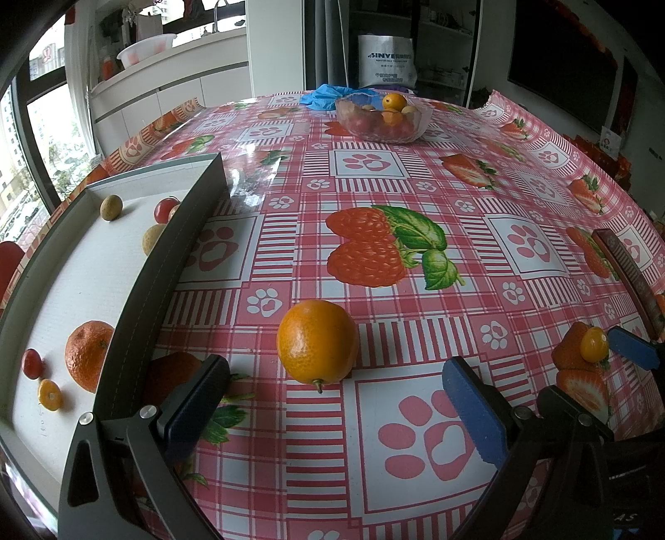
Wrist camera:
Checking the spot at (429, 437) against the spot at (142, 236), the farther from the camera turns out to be the spot at (142, 236).
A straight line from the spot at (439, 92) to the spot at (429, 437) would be 67.1 in long.
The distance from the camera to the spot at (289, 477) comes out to 2.9 in.
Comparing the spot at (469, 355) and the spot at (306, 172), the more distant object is the spot at (306, 172).
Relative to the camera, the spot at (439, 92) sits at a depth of 44.3 in.
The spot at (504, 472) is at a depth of 1.4 in.
